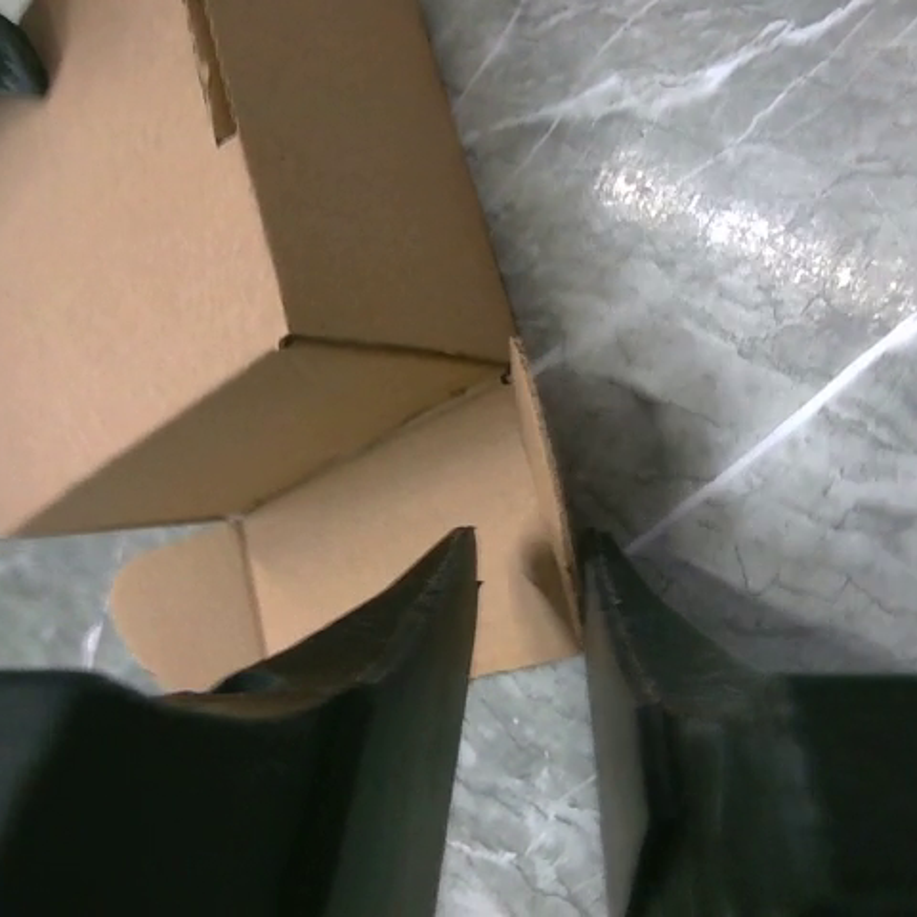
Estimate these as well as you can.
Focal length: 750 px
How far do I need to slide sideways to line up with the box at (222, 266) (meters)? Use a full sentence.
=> With respect to the gripper tips, the lateral displacement of the box at (222, 266) is 0.047m to the left.
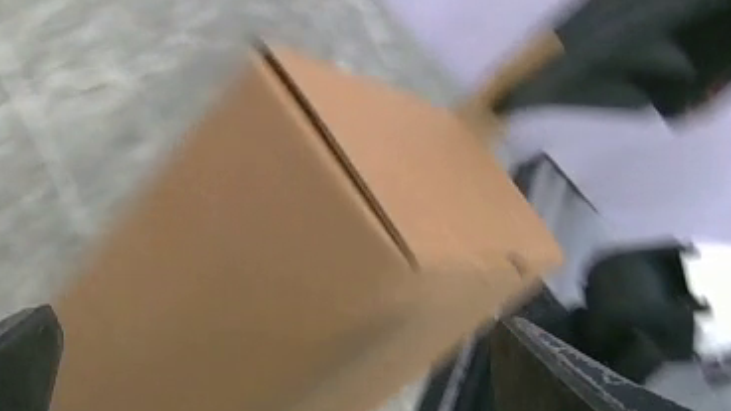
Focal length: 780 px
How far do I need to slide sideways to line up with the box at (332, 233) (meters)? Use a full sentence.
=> With respect to the gripper tips, the lateral displacement of the box at (332, 233) is 0.012m to the right.
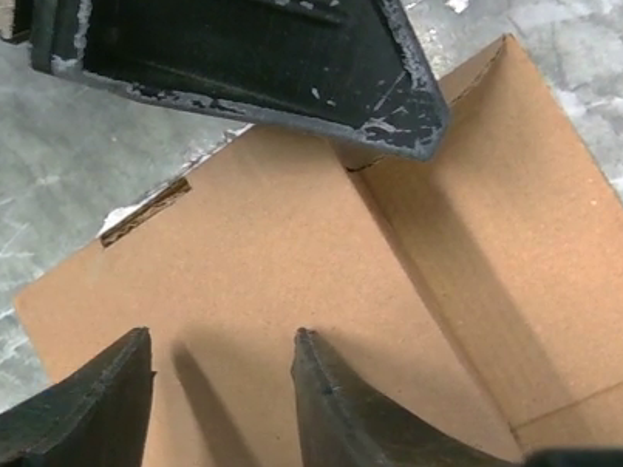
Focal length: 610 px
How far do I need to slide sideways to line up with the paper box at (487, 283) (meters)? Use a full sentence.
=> With respect to the gripper tips, the lateral displacement of the paper box at (487, 283) is 0.082m to the right.
